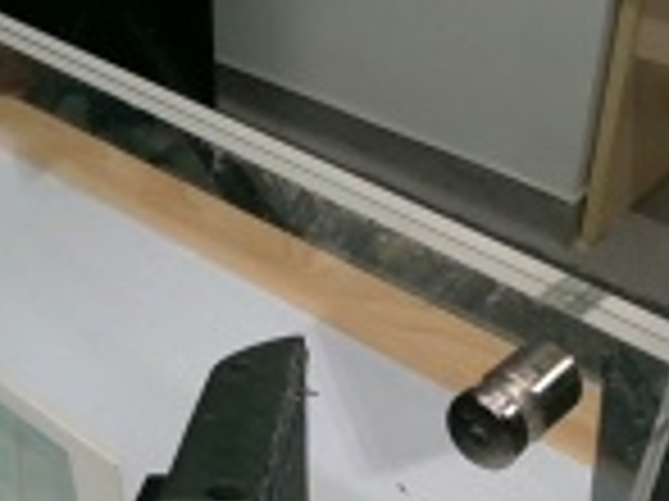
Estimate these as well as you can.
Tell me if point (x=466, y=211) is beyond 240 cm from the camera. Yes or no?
no
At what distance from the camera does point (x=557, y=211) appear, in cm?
157.3 cm
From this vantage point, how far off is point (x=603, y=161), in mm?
1502 mm
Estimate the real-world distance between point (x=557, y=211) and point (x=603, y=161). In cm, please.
11.4 cm
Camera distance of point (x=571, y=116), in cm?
148.6 cm
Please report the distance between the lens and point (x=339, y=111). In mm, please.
1768 mm
